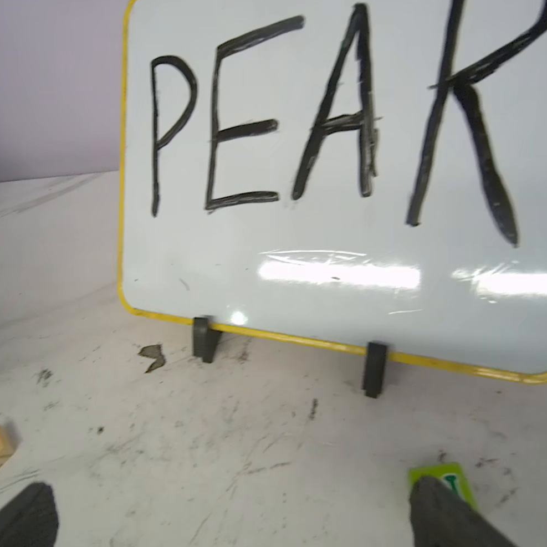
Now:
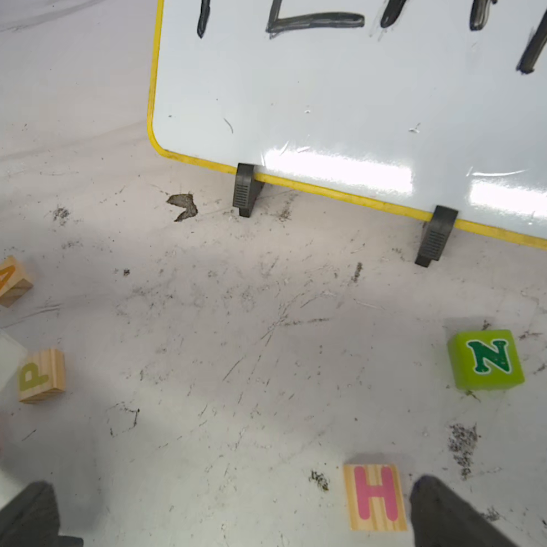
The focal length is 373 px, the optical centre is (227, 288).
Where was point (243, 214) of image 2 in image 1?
[206, 360]
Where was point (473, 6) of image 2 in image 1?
[359, 180]
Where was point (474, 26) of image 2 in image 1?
[364, 193]
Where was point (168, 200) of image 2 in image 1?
[140, 353]
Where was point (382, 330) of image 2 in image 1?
[341, 470]
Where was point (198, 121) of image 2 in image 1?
[158, 283]
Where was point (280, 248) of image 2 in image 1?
[240, 390]
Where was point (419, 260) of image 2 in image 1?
[368, 392]
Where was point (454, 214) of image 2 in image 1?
[385, 349]
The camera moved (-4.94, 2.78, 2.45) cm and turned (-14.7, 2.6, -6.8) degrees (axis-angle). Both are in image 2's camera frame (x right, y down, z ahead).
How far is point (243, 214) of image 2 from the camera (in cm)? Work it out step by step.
In image 1: (206, 360)
Lens distortion: small
With the camera's turn undone = (206, 360) rotated by (14.7, -2.6, 6.8) degrees = (187, 260)
Parallax in x = 187 − 243 = -56 px
Pixels from centre = 187 − 227 = -40 px
Depth = (focal length × move right − pixels from centre × move ahead) / parallax = (373 × (-4.94) − (-40) × 2.45) / (-56) = (-1842.62 − (-98)) / (-56) = -1744.62 / (-56) = 31.2 cm
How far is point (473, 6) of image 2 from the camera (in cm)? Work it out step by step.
In image 1: (359, 180)
Lens distortion: small, but non-square pixels can throw off triangulation
Depth by eye ≈ 21.4 cm
